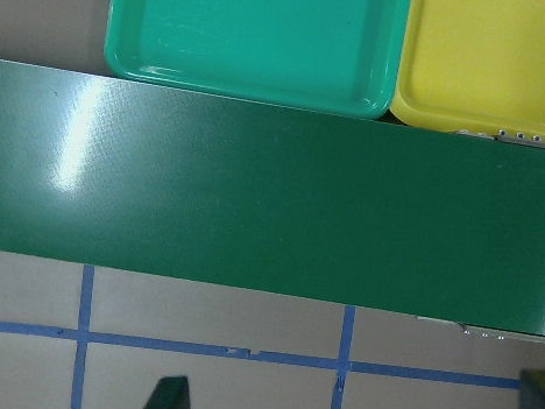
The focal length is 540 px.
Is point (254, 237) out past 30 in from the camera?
No

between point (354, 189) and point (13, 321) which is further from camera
point (13, 321)

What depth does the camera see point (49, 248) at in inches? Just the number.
17

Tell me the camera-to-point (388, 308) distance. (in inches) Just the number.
17

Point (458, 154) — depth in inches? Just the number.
17

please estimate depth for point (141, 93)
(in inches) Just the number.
17

